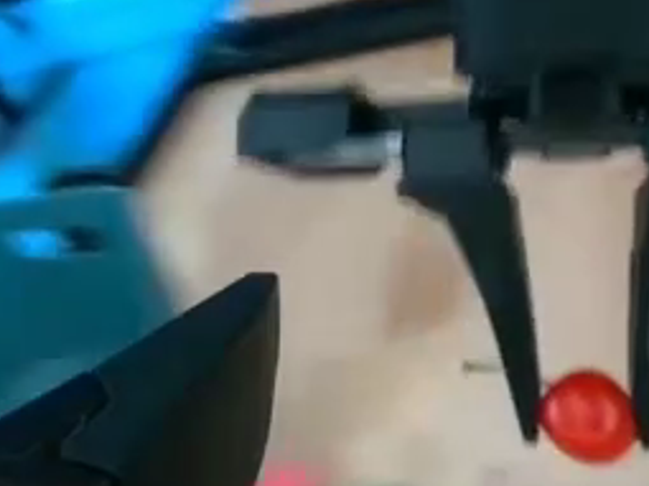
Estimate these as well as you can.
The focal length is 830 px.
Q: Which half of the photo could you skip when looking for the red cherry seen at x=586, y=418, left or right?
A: left
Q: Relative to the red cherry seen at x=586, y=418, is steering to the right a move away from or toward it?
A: toward
